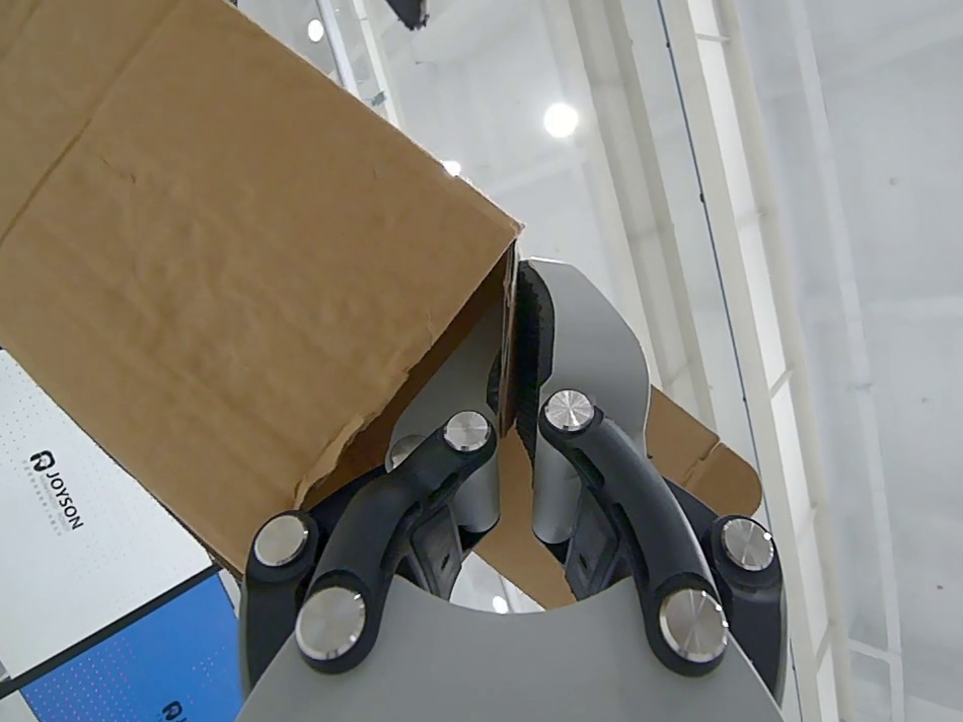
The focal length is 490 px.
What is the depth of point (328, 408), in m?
0.092
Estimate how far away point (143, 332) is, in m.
0.094
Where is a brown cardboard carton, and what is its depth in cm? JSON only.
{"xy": [223, 263], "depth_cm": 9.6}
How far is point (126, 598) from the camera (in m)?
2.213
